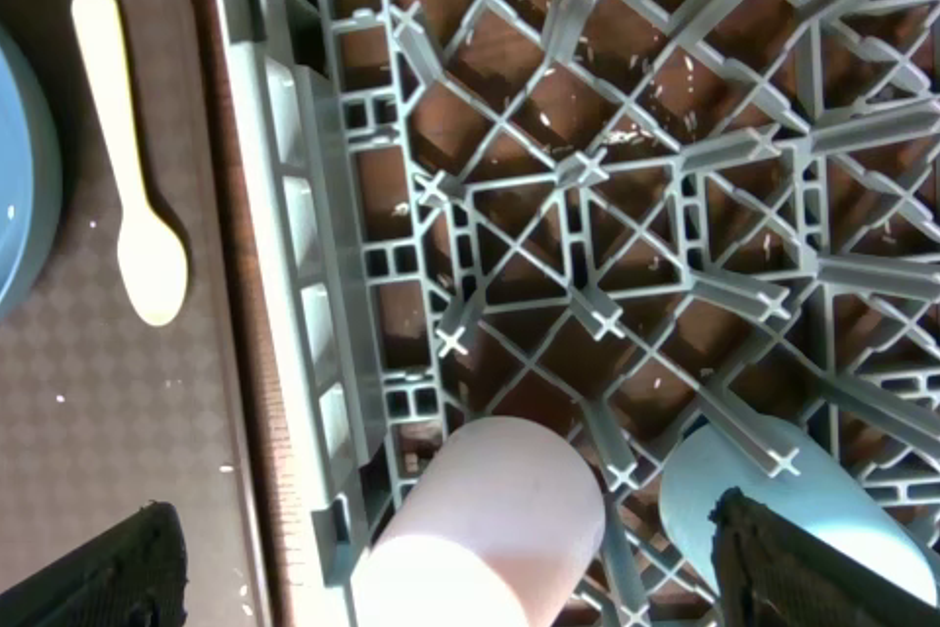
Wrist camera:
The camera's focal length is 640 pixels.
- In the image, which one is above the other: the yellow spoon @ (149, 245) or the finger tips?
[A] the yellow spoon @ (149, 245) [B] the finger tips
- [A]
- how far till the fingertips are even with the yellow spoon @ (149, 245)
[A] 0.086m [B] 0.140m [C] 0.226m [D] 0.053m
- [C]
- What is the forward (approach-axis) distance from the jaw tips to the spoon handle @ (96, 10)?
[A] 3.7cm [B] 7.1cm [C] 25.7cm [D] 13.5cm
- [C]
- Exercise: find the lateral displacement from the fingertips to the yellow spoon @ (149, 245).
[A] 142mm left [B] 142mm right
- [A]
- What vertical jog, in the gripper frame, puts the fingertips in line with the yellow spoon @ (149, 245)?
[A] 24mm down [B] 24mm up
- [A]
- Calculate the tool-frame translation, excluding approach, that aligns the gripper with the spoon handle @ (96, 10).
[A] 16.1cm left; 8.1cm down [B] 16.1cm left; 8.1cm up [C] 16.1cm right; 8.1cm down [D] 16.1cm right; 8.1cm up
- [B]
